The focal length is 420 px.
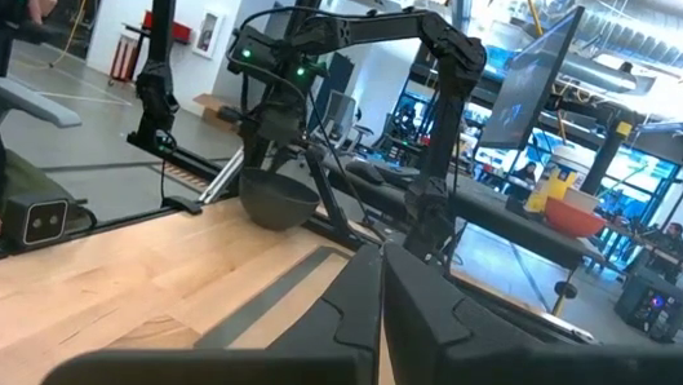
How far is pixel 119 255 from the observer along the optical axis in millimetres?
480

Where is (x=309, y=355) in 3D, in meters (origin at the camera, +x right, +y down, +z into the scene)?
(-0.003, 0.014, 0.036)

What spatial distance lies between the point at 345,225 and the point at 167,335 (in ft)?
1.448

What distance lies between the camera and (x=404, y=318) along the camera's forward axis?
83 mm

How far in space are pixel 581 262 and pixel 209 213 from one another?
836 mm

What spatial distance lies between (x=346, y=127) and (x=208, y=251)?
475.6 centimetres

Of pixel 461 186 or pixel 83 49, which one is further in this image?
pixel 83 49

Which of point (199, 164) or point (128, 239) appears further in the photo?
point (199, 164)

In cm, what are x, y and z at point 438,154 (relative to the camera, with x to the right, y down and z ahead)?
(17.2, -6.8, 74.1)

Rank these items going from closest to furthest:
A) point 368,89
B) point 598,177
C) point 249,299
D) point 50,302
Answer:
point 50,302 < point 249,299 < point 598,177 < point 368,89

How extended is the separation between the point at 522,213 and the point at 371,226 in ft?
1.413

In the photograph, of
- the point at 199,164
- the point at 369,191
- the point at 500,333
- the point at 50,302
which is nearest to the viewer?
the point at 500,333

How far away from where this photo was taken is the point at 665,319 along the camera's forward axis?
379.7cm

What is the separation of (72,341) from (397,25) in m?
0.586

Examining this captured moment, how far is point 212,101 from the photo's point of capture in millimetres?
5421

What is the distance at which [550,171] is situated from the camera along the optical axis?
116.9 centimetres

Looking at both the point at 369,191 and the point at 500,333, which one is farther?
the point at 369,191

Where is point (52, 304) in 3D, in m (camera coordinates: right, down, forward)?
(-0.254, 0.098, 0.367)

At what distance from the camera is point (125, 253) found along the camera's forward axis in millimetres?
486

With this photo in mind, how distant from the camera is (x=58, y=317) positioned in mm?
355

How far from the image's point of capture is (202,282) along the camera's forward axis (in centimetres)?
49.3

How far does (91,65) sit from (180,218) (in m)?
5.925

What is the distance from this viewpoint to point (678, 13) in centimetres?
407.9
